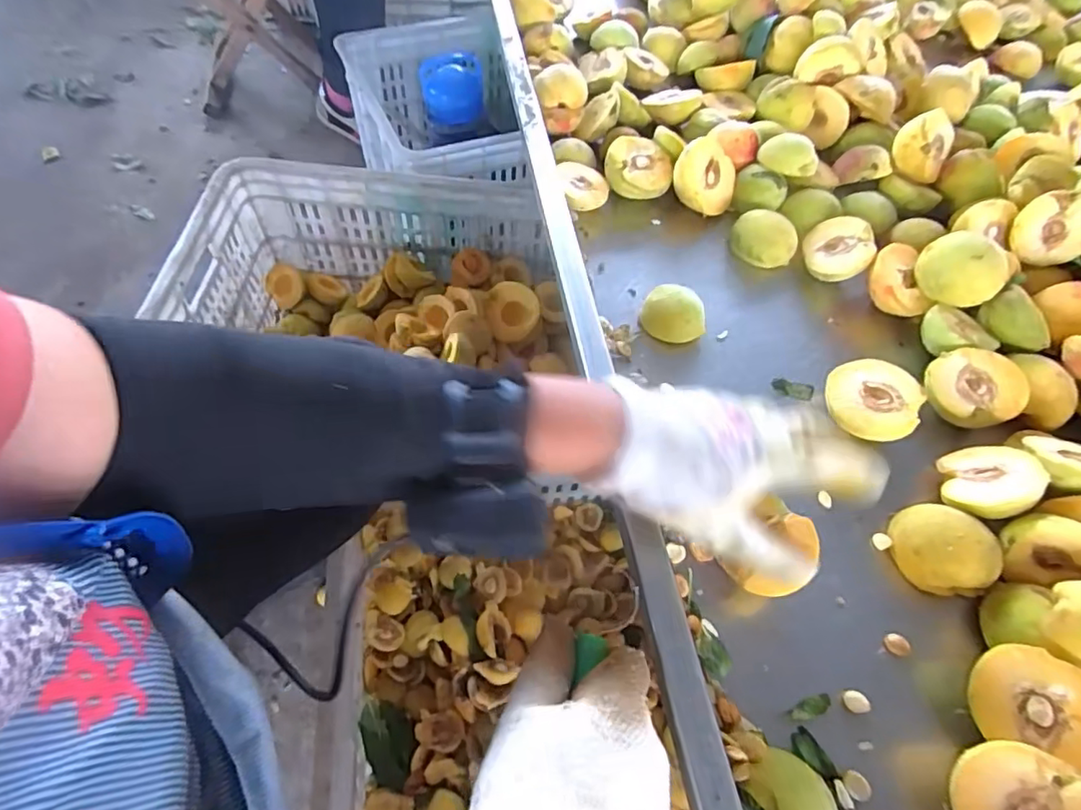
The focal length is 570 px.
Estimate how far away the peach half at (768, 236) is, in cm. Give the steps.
Opposite edges: (729, 239), (798, 239)
True size ≈ 6.7 cm
Apparent size = 798 - 729 = 69 px
Depth = focal length * true size / apparent size = 570 * 6.7 / 69 = 55.3 cm
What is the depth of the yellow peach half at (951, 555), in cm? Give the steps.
Opposite edges: (889, 550), (1002, 550)
True size ≈ 7.7 cm
Apparent size = 1002 - 889 = 113 px
Depth = focal length * true size / apparent size = 570 * 7.7 / 113 = 38.8 cm
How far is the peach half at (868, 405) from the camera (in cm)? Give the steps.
Opposite edges: (823, 397), (926, 397)
True size ≈ 8.0 cm
Apparent size = 926 - 823 = 103 px
Depth = focal length * true size / apparent size = 570 * 8.0 / 103 = 44.3 cm
